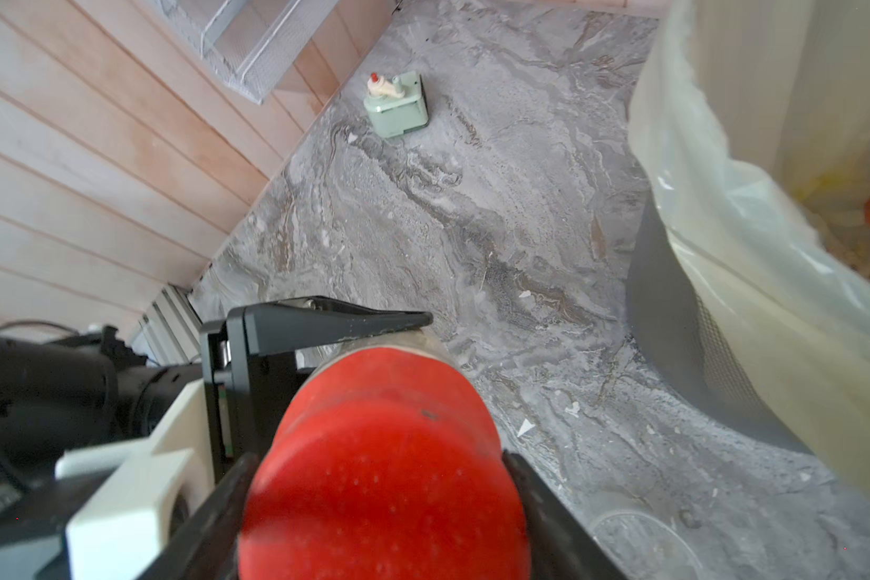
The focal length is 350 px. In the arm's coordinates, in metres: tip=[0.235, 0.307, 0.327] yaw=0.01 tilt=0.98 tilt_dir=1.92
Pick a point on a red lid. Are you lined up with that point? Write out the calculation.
Red lid: at (381, 470)
Where the gripper would land, going straight down: (386, 475)
Offset right in the picture ≈ 0.011 m
Offset up in the picture ≈ 0.002 m
Picture right, in the arm's axes = (cos(yaw), sin(yaw)) = (cos(0.01), sin(0.01)) = (1.000, 0.010)
Picture up, in the arm's axes = (-sin(yaw), cos(yaw)) = (-0.010, 1.000)
Move = offset right * picture right + offset up * picture up = 0.011 * (1.000, 0.010) + 0.002 * (-0.010, 1.000) = (0.011, 0.002) m
New position = tip + move = (0.235, 0.307) + (0.011, 0.002) = (0.246, 0.309) m
Distance to move = sqrt(0.011^2 + 0.002^2) = 0.011 m
Lined up (within 0.02 m)? 0.011 < 0.02, so yes
